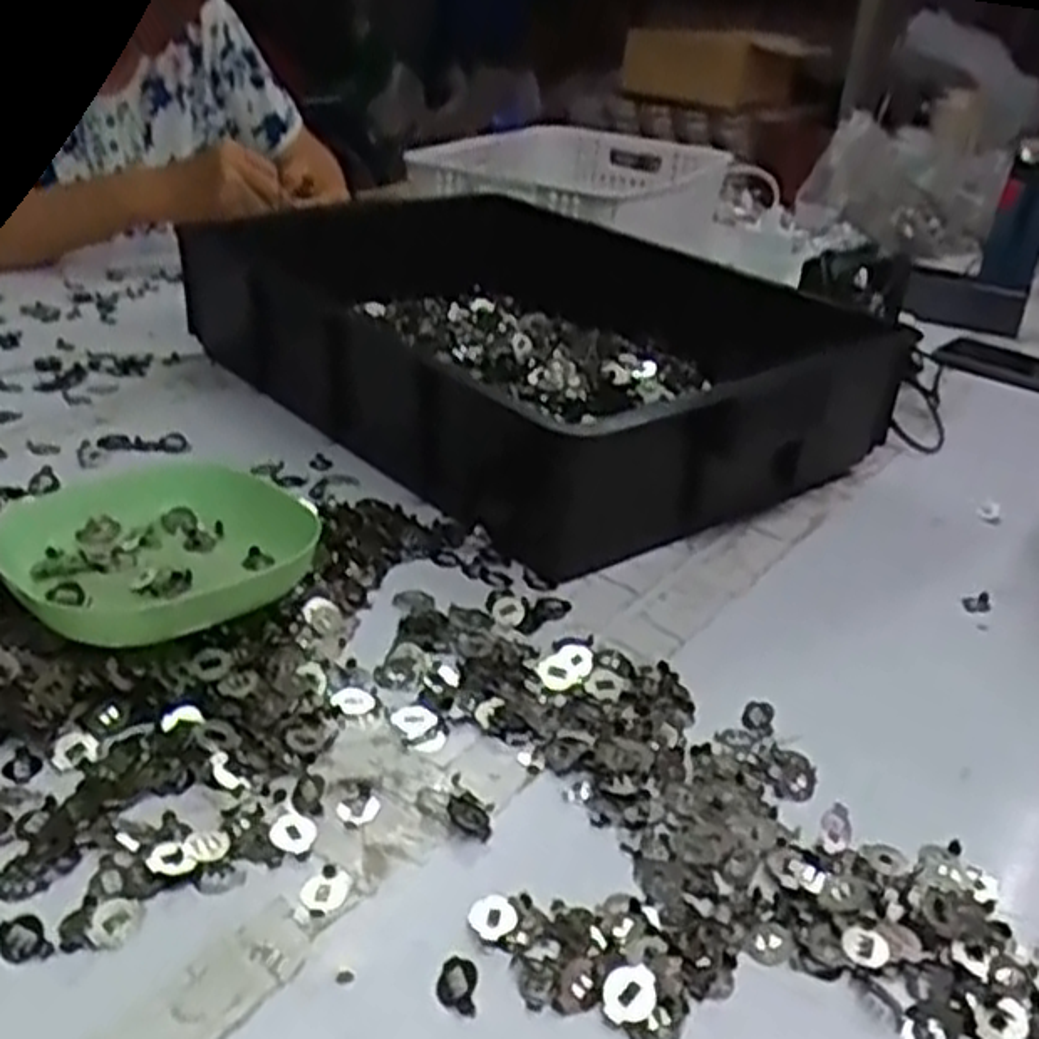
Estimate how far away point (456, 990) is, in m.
0.384
